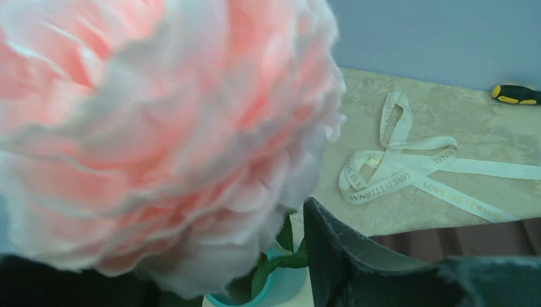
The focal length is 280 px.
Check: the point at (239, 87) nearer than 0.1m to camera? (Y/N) Y
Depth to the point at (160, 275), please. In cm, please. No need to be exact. About 7cm.
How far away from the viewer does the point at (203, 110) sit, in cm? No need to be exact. 6cm from the camera.
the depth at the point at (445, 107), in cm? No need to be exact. It's 50cm away.
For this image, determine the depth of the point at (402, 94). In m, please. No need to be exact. The depth is 0.52m.
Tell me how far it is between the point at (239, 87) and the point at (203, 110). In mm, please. I get 11mm.
